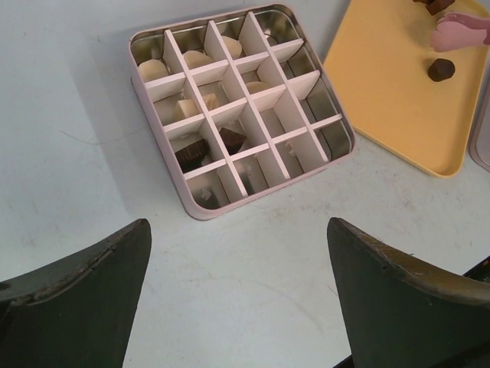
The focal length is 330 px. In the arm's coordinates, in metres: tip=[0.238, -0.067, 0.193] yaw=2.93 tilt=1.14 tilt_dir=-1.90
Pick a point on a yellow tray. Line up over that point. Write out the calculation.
Yellow tray: at (411, 111)
Where the gripper would land: (196, 247)
Error right in the image ~ 0.280 m
Error up in the image ~ 0.179 m
Image right, in the arm's axes = (cos(yaw), sin(yaw)) = (cos(2.93), sin(2.93)) = (-0.978, 0.210)
Image up, in the arm's axes = (-sin(yaw), cos(yaw)) = (-0.210, -0.978)
Move = error right * image right + error up * image up = 0.280 * (-0.978, 0.210) + 0.179 * (-0.210, -0.978) = (-0.311, -0.116) m
New position = tip + move = (0.238, -0.067) + (-0.311, -0.116) = (-0.073, -0.183) m
Distance to move = sqrt((-0.311)**2 + (-0.116)**2) = 0.332 m
Lined up before the move (within 0.02 m)? 0.332 >= 0.02, so no
